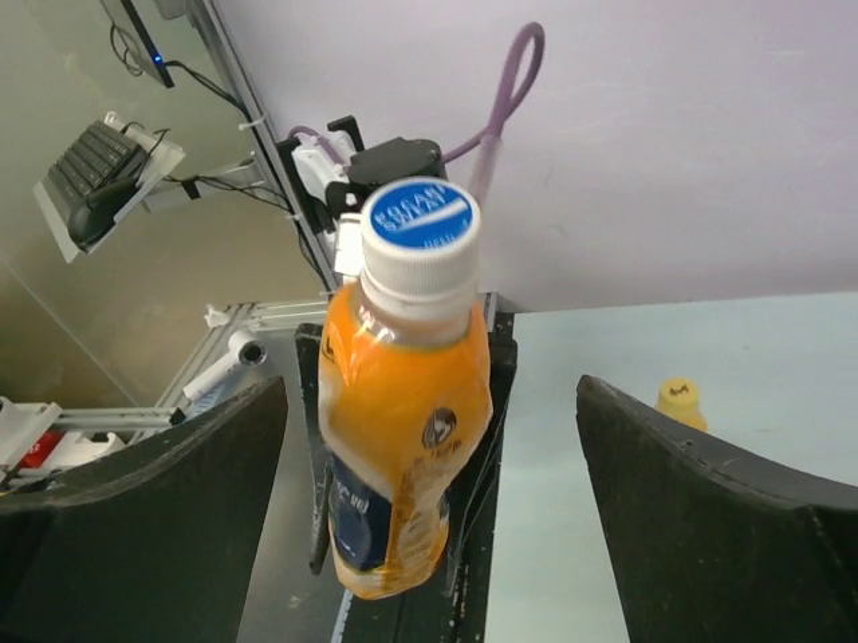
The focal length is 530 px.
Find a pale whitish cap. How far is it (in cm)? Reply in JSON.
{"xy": [421, 224], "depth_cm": 12.5}
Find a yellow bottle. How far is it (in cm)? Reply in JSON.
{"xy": [404, 355], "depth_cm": 13.6}
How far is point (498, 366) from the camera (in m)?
0.25
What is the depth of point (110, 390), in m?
1.67
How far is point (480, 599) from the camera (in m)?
0.55
